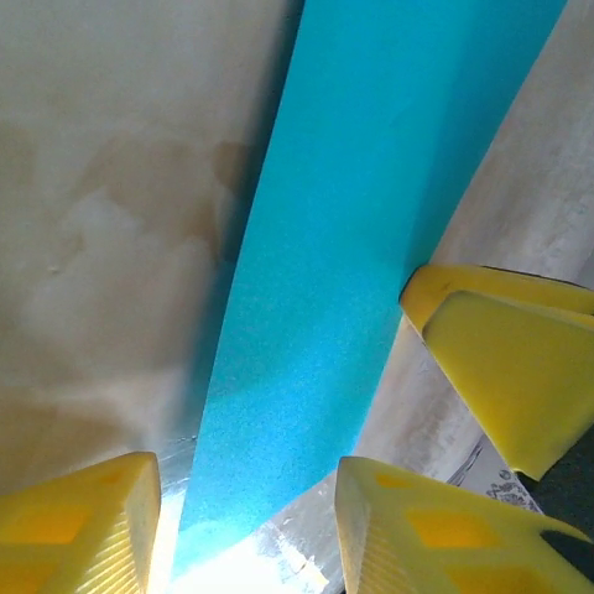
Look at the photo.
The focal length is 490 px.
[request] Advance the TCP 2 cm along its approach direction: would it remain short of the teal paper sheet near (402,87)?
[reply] Yes
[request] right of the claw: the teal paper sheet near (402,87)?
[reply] Yes
